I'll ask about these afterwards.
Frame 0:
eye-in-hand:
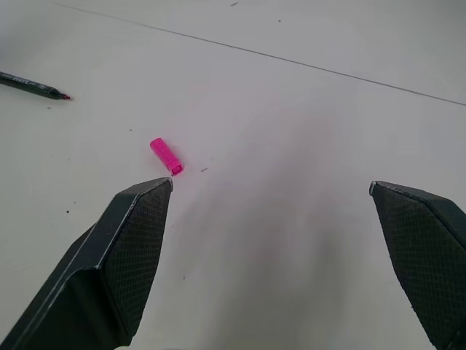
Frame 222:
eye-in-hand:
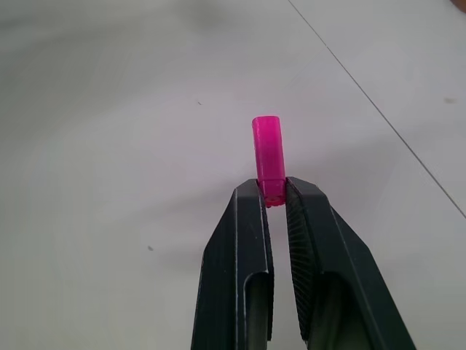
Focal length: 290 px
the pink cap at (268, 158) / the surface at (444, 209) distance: 0.17 metres.
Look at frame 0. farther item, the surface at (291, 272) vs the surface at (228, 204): The surface at (228, 204).
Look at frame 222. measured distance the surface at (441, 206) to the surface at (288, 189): 0.17 metres.
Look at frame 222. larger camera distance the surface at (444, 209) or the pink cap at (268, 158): The surface at (444, 209).
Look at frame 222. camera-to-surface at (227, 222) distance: 0.07 metres.
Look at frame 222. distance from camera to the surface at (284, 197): 0.10 metres.
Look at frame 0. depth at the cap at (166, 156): 0.19 metres.
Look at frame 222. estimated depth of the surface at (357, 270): 0.06 metres.
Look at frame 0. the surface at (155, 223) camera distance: 0.09 metres.
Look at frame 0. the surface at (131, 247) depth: 0.07 metres.
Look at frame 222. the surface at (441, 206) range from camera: 0.20 metres.
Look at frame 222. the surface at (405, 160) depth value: 0.22 metres.
